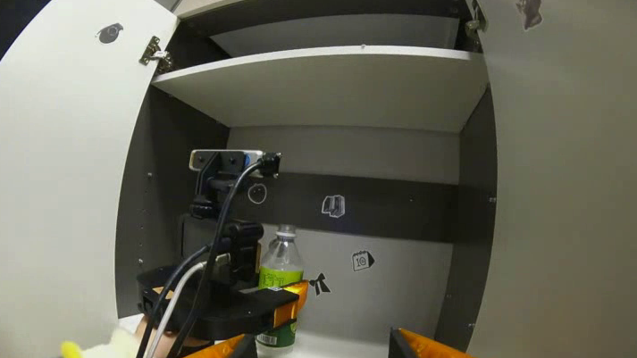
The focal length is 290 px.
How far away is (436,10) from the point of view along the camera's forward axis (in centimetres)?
35.0

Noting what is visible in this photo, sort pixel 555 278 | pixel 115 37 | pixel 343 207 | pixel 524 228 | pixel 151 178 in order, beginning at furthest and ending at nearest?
pixel 343 207 → pixel 151 178 → pixel 115 37 → pixel 524 228 → pixel 555 278

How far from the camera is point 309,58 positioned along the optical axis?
1.031 feet

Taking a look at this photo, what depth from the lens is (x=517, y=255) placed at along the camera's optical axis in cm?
17.0

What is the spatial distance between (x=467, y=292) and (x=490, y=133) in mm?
217

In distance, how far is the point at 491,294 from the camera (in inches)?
7.85

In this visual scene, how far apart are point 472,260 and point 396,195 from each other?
0.192m

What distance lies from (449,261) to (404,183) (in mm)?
166

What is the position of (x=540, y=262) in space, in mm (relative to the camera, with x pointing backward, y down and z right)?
(-133, 55, 141)

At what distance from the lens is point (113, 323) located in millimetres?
293

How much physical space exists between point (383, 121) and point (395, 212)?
0.178 m

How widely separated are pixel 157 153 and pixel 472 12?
19.87 inches

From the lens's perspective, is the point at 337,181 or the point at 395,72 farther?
the point at 337,181

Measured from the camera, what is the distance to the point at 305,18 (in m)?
0.421

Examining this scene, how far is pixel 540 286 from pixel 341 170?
1.312 feet

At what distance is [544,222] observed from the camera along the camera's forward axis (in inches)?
5.46

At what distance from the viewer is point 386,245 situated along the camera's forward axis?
1.482 feet

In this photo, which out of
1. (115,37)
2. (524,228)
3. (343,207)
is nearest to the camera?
(524,228)

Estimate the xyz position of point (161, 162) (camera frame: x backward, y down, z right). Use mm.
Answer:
(-420, -36, -256)

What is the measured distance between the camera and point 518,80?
0.174 meters

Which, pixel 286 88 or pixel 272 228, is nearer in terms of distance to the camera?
pixel 286 88

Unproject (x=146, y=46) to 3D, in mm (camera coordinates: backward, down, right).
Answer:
(-345, -244, -265)

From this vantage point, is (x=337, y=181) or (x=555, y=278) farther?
(x=337, y=181)
